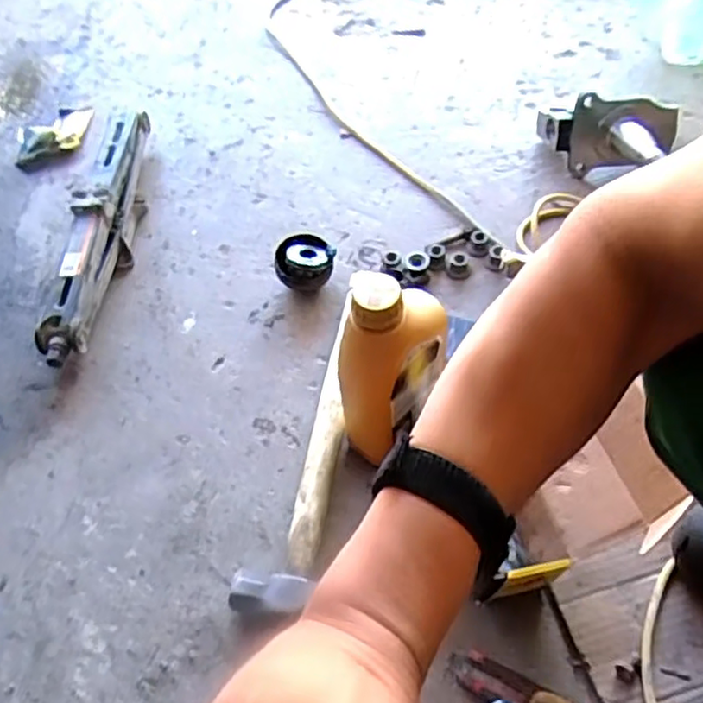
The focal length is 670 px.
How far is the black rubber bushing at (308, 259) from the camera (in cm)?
82.2
